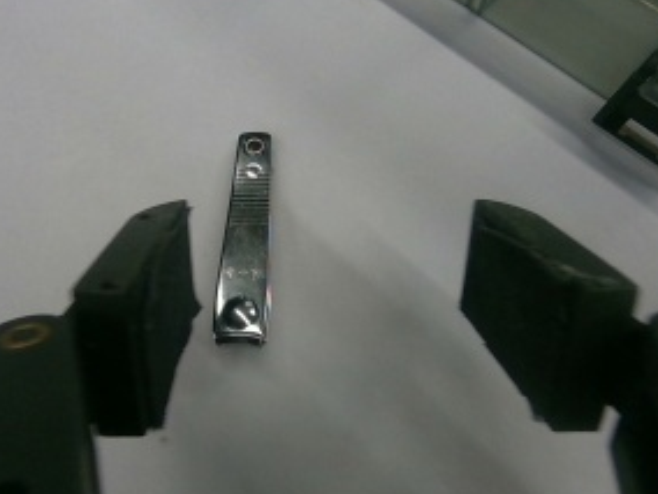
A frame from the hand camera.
[INFO] the shiny metal nail clipper at (246, 240) z distance from camera: 12 cm
[INFO] camera-to-point (378, 437) distance: 12 cm
[INFO] point (422, 128)–the shiny metal nail clipper at (246, 240) distance: 6 cm
[INFO] point (200, 263) depth: 13 cm
[INFO] greater camera distance (point (156, 281), point (427, 453)): point (427, 453)
[INFO] point (300, 265) depth from viewpoint: 13 cm
[INFO] depth of point (422, 128): 14 cm
[INFO] point (103, 198) distance to camera: 13 cm
